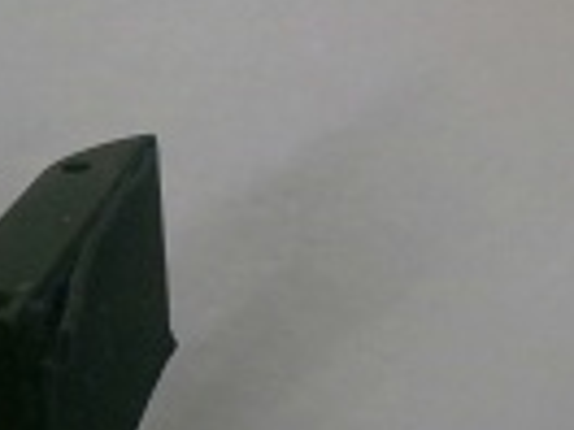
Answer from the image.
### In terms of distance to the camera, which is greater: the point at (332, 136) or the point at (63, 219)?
The point at (332, 136) is further.

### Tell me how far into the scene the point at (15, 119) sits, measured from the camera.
Its depth is about 0.154 metres.

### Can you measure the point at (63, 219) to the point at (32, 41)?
Looks like 0.085 metres.

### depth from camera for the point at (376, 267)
About 0.159 metres.

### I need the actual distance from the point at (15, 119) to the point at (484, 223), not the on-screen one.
The distance is about 0.082 metres.

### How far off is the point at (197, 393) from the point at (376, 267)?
Estimated: 0.037 metres.

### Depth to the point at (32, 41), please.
Roughly 0.160 metres from the viewpoint.

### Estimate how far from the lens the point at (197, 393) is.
About 0.144 metres.

